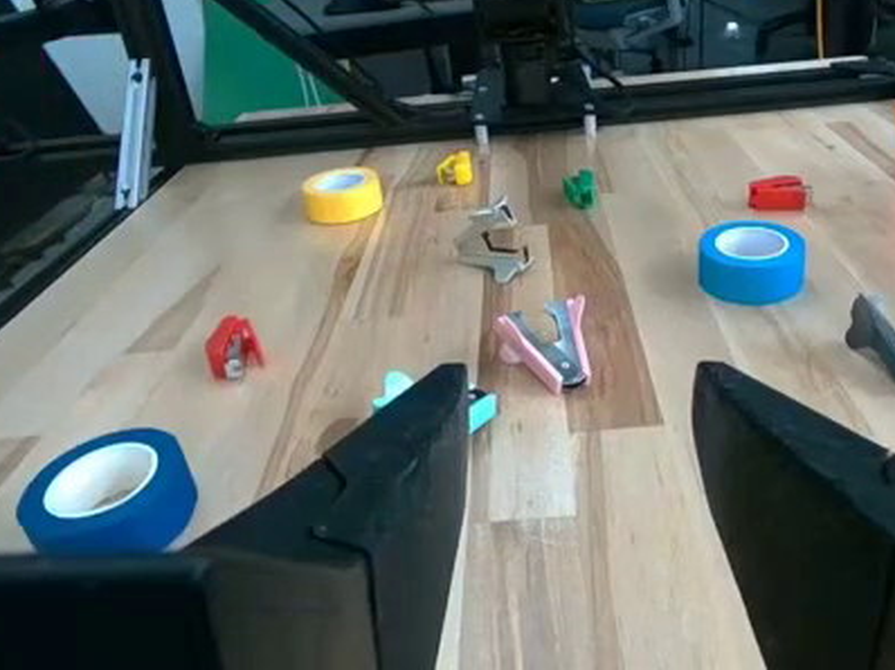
From the wrist camera view, how far is the blue tape roll seen at <111, 500> from the fingertips?
(a) 0.27 m
(b) 0.13 m
Answer: a
